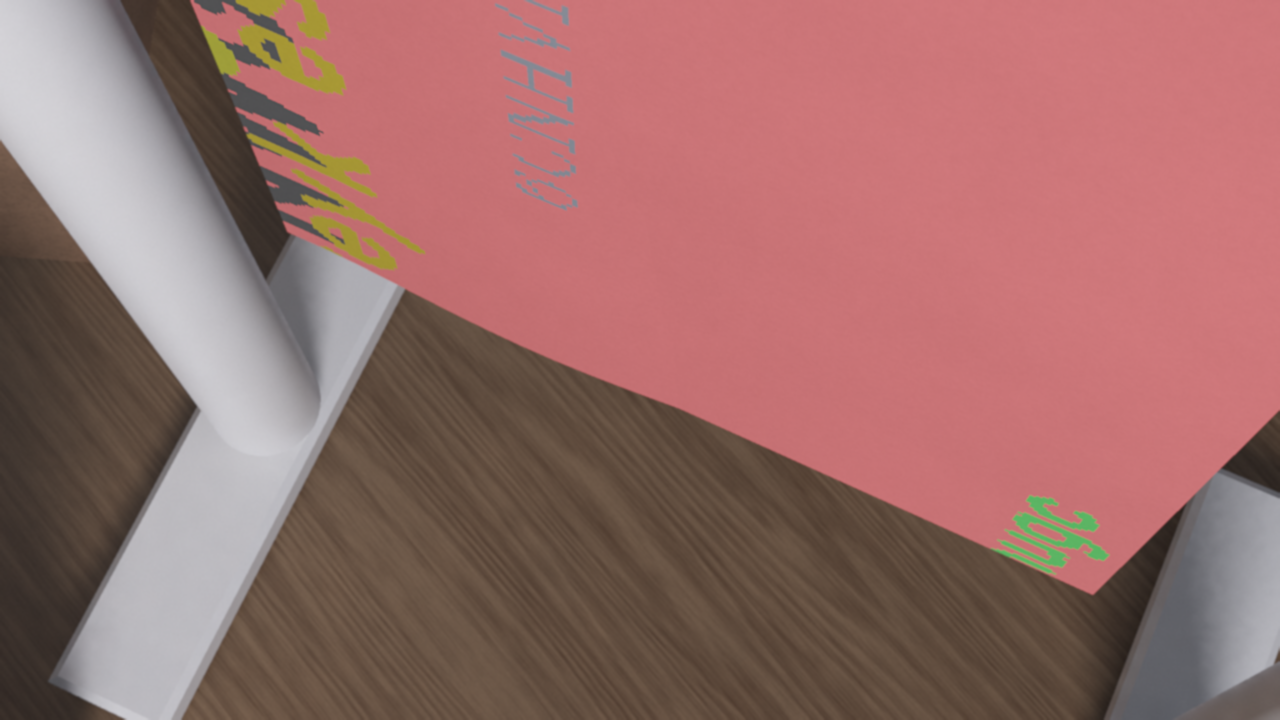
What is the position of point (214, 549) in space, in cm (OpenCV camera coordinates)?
(-10.0, 4.4, 47.4)

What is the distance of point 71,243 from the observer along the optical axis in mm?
497

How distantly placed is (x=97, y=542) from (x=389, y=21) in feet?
1.06

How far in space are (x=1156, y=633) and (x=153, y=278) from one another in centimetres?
24.4

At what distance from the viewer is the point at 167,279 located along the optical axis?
0.37 meters

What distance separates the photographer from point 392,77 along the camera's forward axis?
20.5cm

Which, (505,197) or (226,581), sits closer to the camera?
(505,197)

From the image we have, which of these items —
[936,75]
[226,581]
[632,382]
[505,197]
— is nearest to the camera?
[936,75]

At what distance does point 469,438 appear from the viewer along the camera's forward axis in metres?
0.49

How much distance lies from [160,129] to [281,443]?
160 mm

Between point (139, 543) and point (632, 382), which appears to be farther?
point (139, 543)

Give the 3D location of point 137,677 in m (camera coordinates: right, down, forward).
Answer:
(-0.116, 0.073, 0.465)

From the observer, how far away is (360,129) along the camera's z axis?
0.732 feet

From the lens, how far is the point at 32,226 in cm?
48.7

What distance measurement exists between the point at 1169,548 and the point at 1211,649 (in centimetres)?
2.8

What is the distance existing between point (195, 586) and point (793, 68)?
33.6 centimetres

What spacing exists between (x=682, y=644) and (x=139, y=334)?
0.509 feet

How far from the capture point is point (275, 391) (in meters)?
0.45

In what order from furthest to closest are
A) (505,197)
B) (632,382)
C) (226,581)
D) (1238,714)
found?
(226,581) > (1238,714) > (632,382) > (505,197)

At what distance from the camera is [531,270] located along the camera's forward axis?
239 millimetres

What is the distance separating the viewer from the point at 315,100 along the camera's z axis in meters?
0.22

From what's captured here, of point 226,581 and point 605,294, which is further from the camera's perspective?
point 226,581

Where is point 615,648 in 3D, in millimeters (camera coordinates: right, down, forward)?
(-6, 68, 479)
